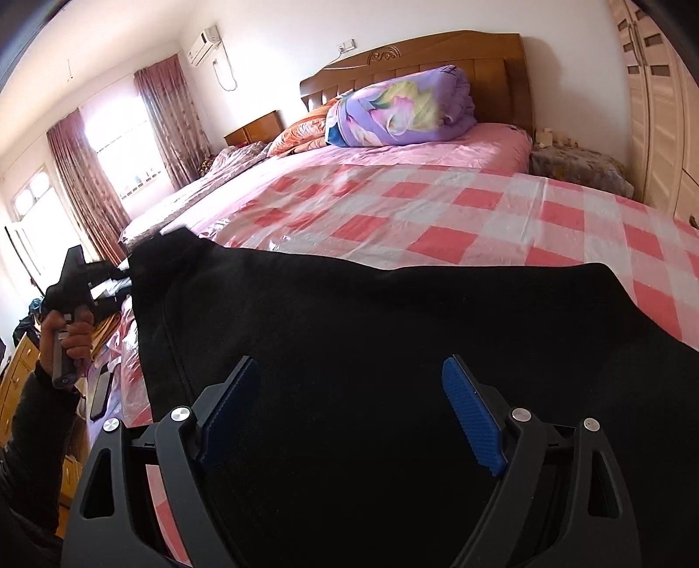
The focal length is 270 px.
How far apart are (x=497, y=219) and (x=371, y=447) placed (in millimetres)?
271

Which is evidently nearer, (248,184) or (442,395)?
(442,395)

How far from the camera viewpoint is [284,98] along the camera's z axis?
2.19 metres

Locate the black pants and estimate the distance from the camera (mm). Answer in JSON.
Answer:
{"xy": [393, 350], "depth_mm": 183}

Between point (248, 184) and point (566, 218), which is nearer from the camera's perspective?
point (566, 218)

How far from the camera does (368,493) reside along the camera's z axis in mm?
116

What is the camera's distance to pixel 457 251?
252mm

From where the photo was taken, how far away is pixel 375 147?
117.2cm

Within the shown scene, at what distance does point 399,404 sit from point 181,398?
19.8cm

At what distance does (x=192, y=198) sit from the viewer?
218.0cm

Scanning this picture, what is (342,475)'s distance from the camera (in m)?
0.13

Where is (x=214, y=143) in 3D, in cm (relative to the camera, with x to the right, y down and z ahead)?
(-217.7, -232.0, 343.0)

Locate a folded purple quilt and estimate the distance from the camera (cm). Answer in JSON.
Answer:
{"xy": [402, 109], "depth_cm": 96.2}

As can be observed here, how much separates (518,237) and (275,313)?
25.9cm

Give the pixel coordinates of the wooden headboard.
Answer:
[494,57]

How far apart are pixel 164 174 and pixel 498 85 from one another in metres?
4.28

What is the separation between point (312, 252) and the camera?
1.082 feet

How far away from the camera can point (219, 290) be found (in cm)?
30.0

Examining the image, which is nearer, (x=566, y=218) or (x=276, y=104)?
(x=566, y=218)

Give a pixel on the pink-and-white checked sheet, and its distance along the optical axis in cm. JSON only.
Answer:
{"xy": [437, 210], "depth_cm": 32.1}

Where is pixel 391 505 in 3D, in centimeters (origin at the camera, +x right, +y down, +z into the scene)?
(2.1, 11.5, 10.7)
